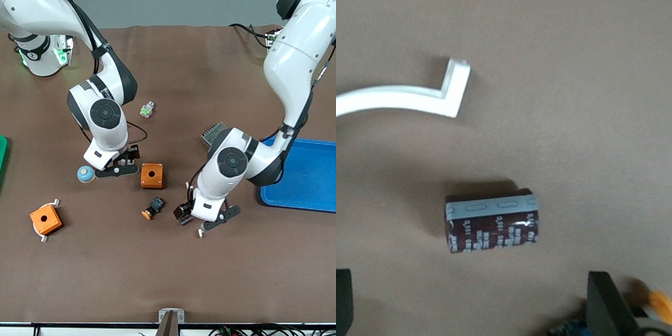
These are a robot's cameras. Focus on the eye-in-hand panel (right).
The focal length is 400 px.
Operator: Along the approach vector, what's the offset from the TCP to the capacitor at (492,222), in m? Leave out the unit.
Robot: 0.037
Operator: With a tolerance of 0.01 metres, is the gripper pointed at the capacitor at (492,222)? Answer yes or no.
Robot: No.
